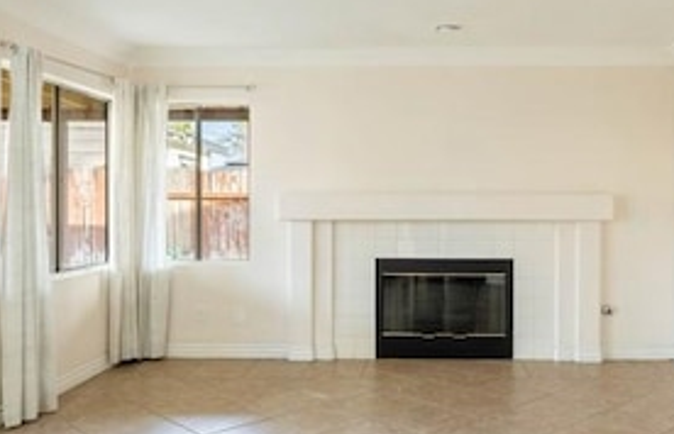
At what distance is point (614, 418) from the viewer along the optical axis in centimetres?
334

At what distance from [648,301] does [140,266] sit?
404cm

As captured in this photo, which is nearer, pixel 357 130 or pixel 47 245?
pixel 47 245

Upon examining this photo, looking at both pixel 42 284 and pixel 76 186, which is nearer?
pixel 42 284

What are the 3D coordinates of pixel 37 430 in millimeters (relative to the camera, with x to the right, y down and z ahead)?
(-1568, 1181, 3908)

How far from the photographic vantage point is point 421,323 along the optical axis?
499cm

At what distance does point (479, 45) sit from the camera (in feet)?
14.9

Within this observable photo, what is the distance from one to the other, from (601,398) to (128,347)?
361 centimetres

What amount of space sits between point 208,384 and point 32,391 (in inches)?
40.5

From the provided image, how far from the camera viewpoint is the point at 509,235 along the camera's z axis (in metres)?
4.77

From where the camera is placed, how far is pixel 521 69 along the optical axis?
15.3ft

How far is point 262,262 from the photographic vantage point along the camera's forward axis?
5.24m

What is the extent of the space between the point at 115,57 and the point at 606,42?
377cm

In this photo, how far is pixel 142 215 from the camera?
17.1ft

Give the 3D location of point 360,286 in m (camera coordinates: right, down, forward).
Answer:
(0.26, 0.56, 5.07)

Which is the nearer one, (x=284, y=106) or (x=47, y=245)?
(x=47, y=245)

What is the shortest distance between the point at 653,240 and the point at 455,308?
1711mm

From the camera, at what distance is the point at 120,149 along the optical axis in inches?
201

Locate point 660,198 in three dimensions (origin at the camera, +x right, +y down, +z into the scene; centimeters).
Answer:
(264, -15, 445)

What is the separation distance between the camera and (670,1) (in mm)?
3284

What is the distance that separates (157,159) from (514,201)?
2.82m
